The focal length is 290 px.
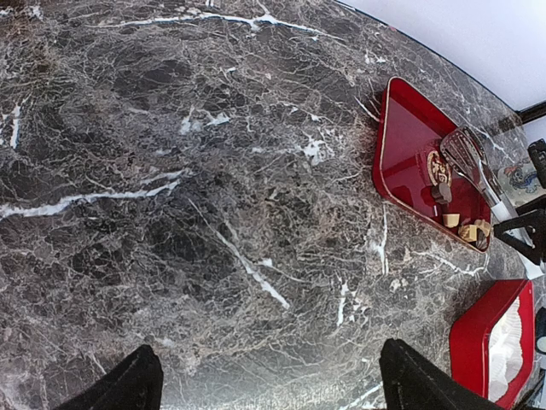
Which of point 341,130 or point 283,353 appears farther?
point 341,130

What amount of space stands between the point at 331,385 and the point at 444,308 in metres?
0.180

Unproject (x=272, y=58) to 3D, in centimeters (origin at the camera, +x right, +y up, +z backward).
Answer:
(0.7, 14.8, -27.0)

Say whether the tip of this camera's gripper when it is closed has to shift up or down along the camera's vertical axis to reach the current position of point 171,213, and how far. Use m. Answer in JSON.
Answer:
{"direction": "up", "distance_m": 0.048}

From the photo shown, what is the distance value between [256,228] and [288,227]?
0.093ft

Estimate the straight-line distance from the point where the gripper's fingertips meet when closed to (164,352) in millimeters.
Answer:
133

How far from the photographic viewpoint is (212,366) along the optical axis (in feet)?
0.648

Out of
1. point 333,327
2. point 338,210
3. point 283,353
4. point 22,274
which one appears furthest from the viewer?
point 338,210

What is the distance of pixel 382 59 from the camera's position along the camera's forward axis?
340 mm

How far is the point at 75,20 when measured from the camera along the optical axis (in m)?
0.201

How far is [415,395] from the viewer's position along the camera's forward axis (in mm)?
65

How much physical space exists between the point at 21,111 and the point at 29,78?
0.033m

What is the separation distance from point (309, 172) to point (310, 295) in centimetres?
10.8

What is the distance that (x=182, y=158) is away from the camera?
8.64 inches

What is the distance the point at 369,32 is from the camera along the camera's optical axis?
0.344 m

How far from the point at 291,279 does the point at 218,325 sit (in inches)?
2.74

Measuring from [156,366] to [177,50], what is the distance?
0.817 ft

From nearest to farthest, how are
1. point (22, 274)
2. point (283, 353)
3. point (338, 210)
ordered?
point (22, 274) → point (283, 353) → point (338, 210)

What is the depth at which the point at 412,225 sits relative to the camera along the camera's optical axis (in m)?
0.298

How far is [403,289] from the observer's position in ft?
0.910

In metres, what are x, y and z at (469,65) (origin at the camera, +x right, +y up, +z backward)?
(0.417, 0.287, -0.450)

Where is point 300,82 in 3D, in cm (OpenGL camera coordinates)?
(3.5, 12.4, -27.7)

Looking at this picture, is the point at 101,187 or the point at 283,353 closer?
the point at 101,187

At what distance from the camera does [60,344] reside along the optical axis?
159mm

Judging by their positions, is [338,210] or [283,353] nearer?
[283,353]

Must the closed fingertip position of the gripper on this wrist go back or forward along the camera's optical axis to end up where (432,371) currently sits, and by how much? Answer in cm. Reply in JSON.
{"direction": "back", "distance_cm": 2.8}

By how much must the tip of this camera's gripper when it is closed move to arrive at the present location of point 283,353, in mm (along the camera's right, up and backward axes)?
(12, -66, -127)
